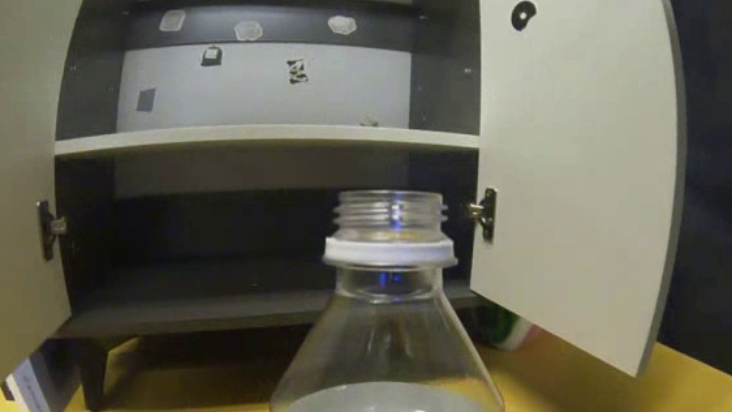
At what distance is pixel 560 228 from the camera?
1.059ft

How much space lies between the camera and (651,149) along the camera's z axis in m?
0.232

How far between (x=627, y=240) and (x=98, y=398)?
0.538 metres

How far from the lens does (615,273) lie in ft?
0.850

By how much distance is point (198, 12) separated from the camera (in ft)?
1.968

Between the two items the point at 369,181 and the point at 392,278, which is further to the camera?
the point at 369,181

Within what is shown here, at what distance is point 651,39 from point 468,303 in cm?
36.3

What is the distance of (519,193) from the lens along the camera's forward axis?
382 millimetres

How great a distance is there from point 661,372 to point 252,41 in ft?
2.806

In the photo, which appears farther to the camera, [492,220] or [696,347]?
[696,347]

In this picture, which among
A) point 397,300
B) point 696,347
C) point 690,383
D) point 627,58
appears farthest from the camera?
point 696,347

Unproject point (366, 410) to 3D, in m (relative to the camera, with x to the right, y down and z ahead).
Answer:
(0.000, 0.053, 0.086)

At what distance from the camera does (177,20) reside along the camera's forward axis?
59.0 cm

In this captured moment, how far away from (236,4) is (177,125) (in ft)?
0.852

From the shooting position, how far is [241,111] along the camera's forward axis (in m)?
0.635

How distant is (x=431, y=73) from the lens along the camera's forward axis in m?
0.622

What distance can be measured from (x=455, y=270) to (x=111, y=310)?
1.328 feet

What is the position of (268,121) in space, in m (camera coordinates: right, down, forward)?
(-0.155, -0.158, 0.651)

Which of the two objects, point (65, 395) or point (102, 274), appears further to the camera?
point (102, 274)

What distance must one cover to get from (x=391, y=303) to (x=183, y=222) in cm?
58.2

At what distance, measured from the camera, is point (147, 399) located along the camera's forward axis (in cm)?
38.1

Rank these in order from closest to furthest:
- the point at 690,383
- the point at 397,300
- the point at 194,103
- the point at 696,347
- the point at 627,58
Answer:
the point at 397,300, the point at 627,58, the point at 690,383, the point at 194,103, the point at 696,347

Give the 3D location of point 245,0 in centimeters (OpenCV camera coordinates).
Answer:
(-20.6, -41.4, 62.3)
